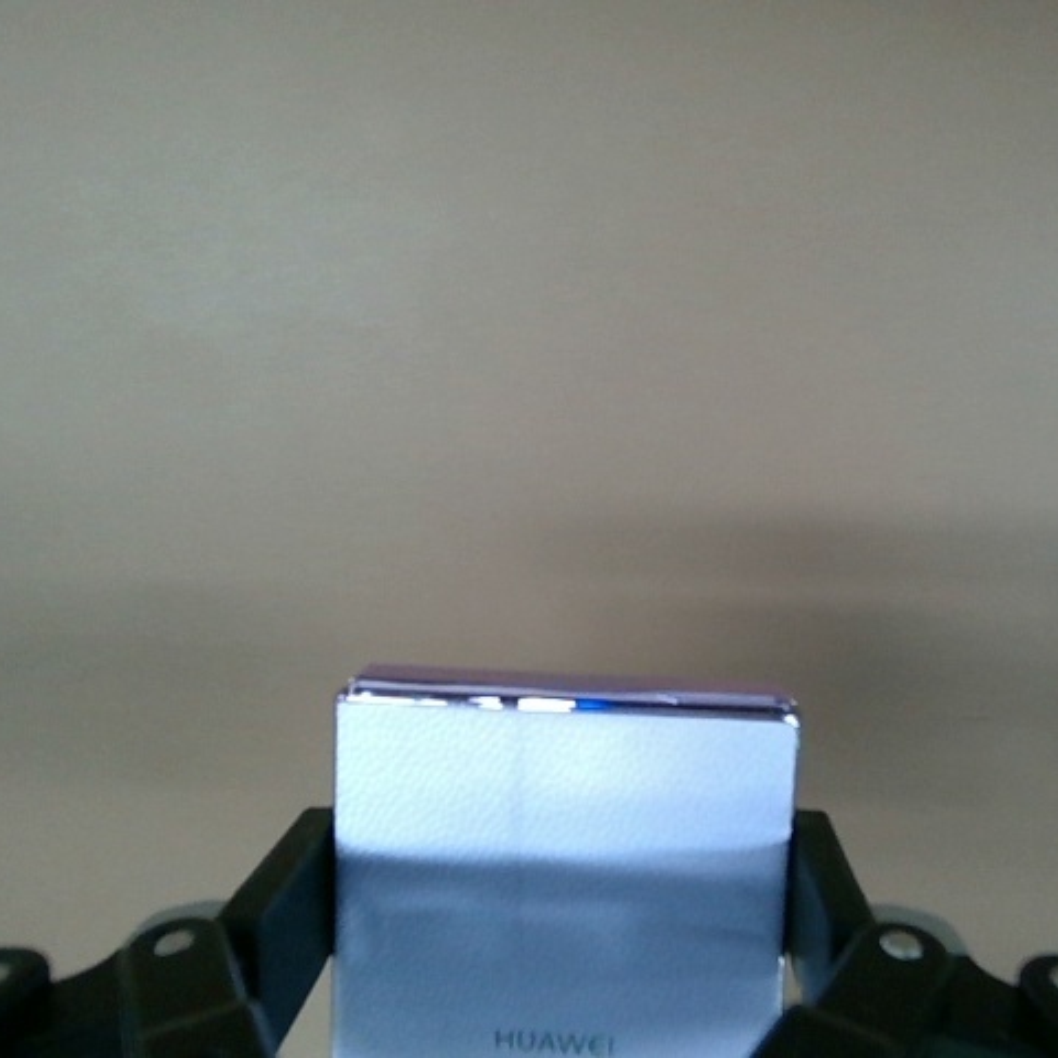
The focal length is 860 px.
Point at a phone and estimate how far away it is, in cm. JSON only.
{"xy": [563, 847], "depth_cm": 13.9}
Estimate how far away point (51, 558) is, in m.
0.386
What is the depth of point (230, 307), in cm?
37.0
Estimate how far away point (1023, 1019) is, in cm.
10.0
